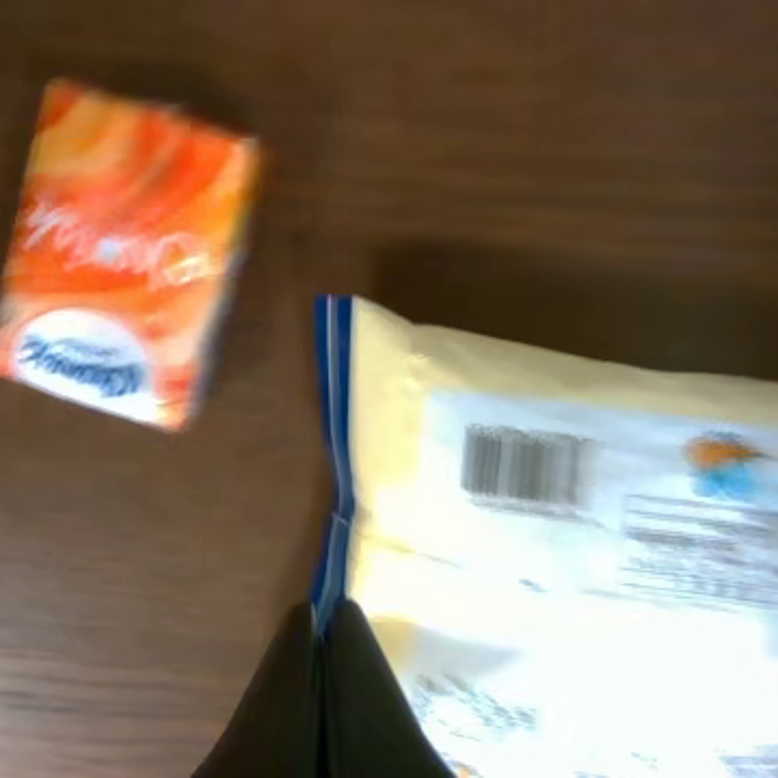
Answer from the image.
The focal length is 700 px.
### What does the orange packet measure across in inches? Leave out the unit.
2.0

